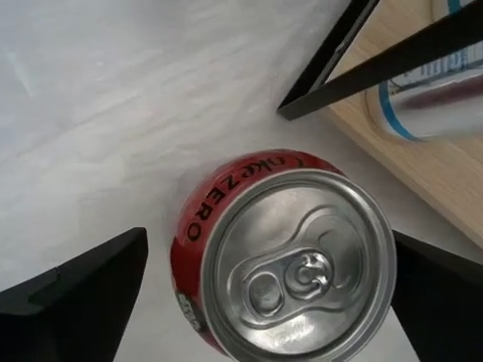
1. Is 5 cm more than the distance from the fingertips to the can at (283, 255)? Return a boolean.
True
